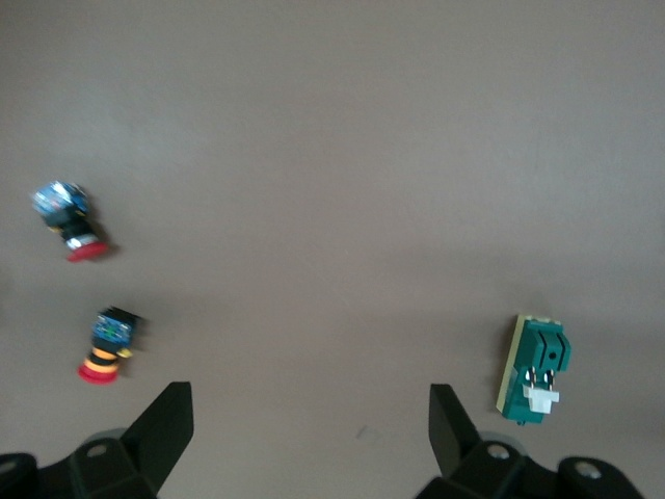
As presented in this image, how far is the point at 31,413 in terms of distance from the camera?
452 mm

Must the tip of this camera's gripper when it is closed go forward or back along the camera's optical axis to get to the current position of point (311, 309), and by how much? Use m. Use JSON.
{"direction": "forward", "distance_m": 0.293}

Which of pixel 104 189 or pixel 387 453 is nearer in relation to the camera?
pixel 104 189

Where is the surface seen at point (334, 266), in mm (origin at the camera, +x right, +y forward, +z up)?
(-2, 452, -14)

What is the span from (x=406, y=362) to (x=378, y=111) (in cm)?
28.6

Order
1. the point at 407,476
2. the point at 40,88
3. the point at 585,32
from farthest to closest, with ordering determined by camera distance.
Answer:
the point at 407,476, the point at 585,32, the point at 40,88

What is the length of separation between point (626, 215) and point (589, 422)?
26.2 centimetres

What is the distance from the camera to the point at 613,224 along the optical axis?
469 mm

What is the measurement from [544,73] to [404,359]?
35.6 centimetres

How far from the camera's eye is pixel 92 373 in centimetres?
41.7

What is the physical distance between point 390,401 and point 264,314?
7.22 inches

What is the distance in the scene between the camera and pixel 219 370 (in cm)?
45.9

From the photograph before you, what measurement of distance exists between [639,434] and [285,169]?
553mm

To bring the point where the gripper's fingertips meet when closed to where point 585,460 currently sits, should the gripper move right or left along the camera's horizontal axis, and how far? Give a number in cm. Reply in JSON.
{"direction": "right", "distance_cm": 7.2}

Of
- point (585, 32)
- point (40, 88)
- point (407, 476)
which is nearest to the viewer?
point (40, 88)

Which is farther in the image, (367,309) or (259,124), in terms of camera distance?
(367,309)

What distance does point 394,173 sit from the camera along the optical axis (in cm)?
44.2

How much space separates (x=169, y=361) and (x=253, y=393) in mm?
101

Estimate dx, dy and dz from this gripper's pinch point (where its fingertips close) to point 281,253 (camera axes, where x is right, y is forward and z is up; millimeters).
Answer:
(-50, 281, 63)

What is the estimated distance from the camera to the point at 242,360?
18.10 inches

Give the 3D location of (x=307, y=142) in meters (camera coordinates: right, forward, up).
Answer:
(-0.031, 0.430, 0.119)

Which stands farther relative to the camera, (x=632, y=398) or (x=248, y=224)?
(x=632, y=398)

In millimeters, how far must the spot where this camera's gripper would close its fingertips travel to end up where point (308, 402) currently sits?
329

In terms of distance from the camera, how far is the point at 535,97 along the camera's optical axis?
0.440 meters

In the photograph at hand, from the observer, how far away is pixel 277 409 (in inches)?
18.56

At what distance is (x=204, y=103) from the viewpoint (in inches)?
16.41

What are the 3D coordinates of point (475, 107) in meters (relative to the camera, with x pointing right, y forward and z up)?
(0.152, 0.437, 0.160)
